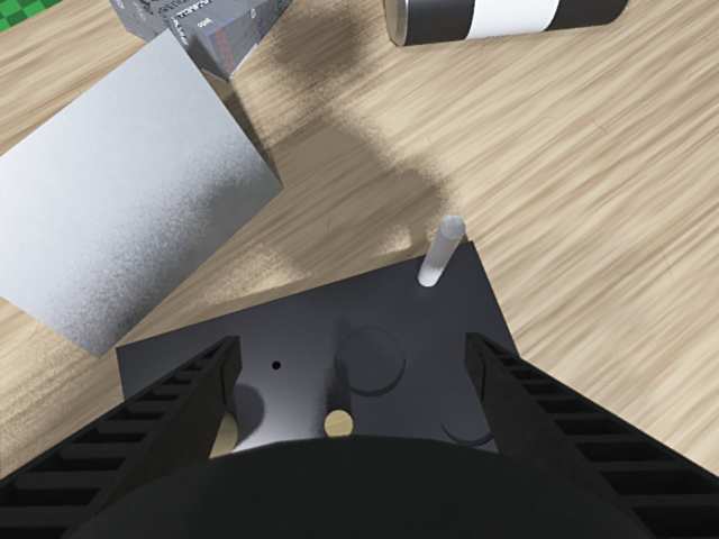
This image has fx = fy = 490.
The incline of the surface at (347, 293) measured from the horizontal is 0°.
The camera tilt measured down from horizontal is 73°.
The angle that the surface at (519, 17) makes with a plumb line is 5°.
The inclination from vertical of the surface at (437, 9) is 26°.
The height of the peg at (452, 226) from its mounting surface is 0.066 m.
